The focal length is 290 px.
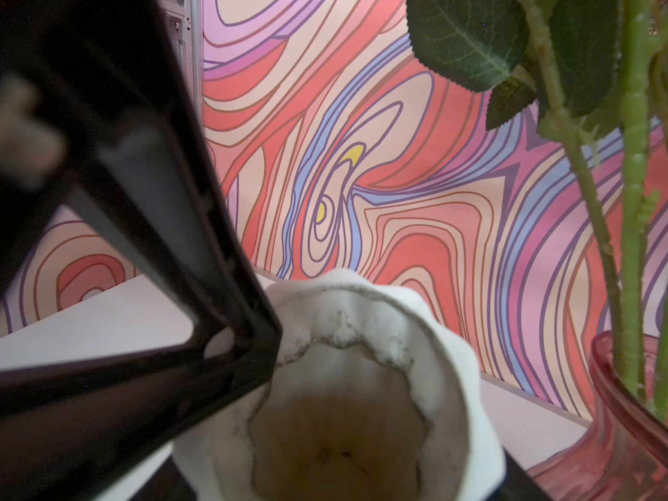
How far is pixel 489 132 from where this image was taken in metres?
0.363

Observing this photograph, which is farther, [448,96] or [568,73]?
[448,96]

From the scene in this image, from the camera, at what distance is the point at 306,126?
45.7cm

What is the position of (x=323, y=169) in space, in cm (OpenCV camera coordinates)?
(-1.8, -12.1, 46.7)

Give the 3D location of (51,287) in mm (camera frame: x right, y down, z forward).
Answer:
(-410, 50, 415)

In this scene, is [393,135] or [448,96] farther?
[393,135]

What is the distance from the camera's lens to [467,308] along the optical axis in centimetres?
43.4

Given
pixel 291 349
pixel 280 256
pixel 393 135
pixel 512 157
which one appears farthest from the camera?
pixel 280 256

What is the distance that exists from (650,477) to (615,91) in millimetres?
139

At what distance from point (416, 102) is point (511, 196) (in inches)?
6.65

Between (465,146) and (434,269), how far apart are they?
167mm

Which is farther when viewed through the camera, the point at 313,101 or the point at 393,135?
the point at 313,101

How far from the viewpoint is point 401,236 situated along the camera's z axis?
44.7cm

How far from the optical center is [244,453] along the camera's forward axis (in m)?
0.080

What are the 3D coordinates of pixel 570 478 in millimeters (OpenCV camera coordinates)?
(129, 116, 156)

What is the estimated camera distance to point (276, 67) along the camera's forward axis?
1.465 feet

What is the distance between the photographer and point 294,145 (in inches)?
18.72

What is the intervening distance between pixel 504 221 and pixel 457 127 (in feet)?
0.430

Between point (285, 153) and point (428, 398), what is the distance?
1.525ft

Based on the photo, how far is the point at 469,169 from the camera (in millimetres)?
384

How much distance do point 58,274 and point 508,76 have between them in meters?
0.570

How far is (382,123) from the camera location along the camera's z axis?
1.351 ft

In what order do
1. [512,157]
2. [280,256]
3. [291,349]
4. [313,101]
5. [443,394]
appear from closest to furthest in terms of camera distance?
1. [443,394]
2. [291,349]
3. [512,157]
4. [313,101]
5. [280,256]
